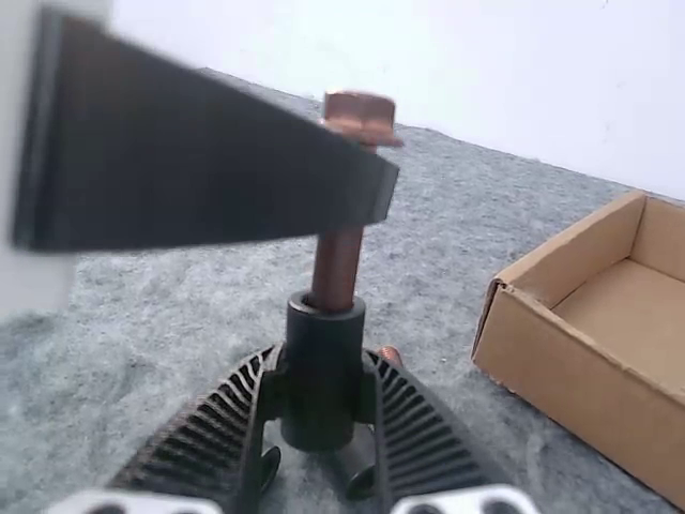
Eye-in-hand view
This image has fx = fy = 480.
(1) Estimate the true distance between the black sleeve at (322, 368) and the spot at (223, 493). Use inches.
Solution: About 1.5 in.
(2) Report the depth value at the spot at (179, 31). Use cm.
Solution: About 68.3 cm.
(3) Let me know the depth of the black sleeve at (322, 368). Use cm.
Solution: About 11.2 cm.
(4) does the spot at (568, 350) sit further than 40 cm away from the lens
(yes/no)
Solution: No.
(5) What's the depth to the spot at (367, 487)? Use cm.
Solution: About 15.2 cm.
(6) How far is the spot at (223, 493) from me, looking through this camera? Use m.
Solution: About 0.079 m.
